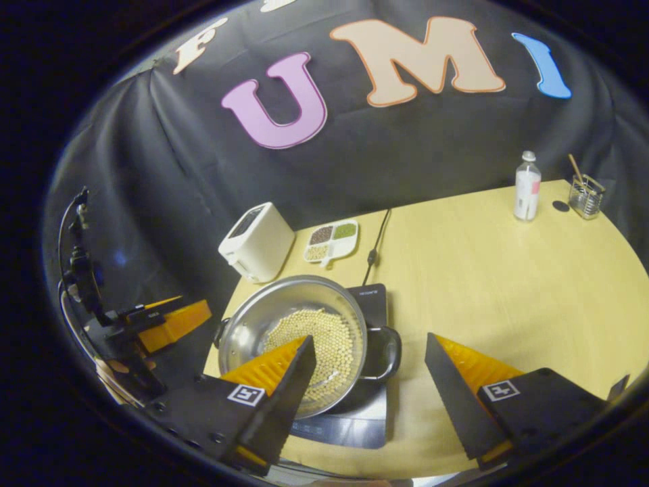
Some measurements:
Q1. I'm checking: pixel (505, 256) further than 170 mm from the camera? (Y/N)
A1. Y.

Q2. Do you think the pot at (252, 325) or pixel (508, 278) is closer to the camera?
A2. That would be pixel (508, 278).

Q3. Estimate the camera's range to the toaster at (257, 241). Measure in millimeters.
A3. Roughly 587 mm.

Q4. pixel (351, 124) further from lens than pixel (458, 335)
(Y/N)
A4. Y.

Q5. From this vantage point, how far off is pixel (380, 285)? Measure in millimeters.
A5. I'd say 363 mm.

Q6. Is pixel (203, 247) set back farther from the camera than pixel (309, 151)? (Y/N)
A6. Y.

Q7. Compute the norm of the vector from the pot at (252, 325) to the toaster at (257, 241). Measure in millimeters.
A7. 280 mm or so.

